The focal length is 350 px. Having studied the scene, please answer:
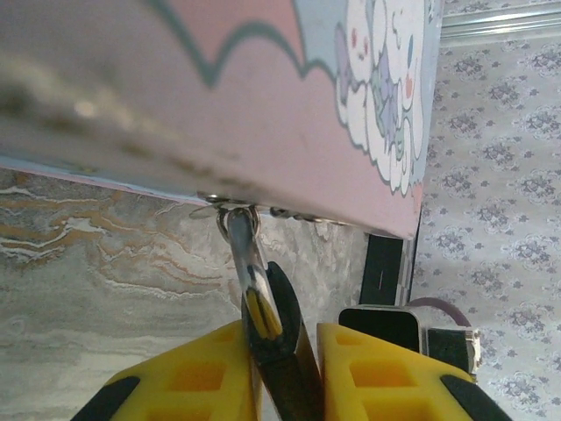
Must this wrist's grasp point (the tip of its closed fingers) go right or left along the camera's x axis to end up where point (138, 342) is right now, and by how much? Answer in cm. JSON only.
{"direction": "left", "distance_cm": 4.9}

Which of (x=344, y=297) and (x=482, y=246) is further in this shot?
(x=482, y=246)

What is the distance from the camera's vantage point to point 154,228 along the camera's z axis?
0.114m

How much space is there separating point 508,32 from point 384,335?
2.357 feet

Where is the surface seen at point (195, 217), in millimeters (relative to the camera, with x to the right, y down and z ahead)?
(-34, 2, 132)

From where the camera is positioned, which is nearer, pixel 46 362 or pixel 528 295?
pixel 46 362

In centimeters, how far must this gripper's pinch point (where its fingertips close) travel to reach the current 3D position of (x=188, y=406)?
3.9

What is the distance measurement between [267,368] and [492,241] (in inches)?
26.05

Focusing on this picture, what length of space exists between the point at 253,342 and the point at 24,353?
5.8 cm

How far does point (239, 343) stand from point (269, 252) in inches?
4.49

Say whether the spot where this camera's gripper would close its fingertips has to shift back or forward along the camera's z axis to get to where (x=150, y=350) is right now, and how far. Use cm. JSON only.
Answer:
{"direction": "forward", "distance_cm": 2.4}

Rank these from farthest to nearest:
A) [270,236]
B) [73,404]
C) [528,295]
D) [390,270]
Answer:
[528,295], [390,270], [270,236], [73,404]

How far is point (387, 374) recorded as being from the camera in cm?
7.0

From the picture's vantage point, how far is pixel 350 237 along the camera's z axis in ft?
1.127

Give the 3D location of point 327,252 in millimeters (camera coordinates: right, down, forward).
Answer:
(35, 34, 283)

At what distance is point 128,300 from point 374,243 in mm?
350

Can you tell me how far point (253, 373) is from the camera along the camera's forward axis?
70mm

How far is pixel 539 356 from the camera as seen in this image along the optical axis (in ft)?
1.833

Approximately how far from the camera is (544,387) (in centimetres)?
55.1

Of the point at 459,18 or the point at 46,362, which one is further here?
the point at 459,18

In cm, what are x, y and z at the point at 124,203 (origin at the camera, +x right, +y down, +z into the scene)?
(-4.8, -0.2, 10.2)

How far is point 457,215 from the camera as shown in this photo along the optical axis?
641mm

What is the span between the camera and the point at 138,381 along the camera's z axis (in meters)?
0.062

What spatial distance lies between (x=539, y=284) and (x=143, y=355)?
2.185 ft

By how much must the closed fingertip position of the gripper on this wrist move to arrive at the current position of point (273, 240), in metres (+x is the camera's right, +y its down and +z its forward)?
(-0.007, -0.018, 0.101)

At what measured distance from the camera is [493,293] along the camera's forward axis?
0.598m

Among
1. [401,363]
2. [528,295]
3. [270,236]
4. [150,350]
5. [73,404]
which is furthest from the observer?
[528,295]
